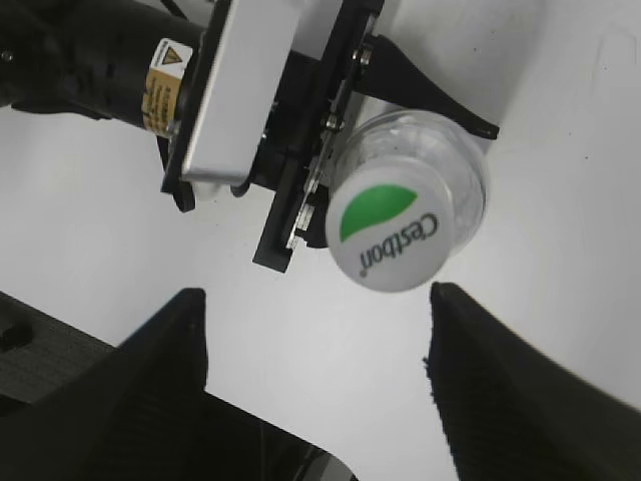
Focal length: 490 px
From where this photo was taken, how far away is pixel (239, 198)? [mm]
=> 324
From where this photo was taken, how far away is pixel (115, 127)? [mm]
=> 335
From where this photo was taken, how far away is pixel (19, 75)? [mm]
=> 223
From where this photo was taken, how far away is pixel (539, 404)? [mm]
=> 72
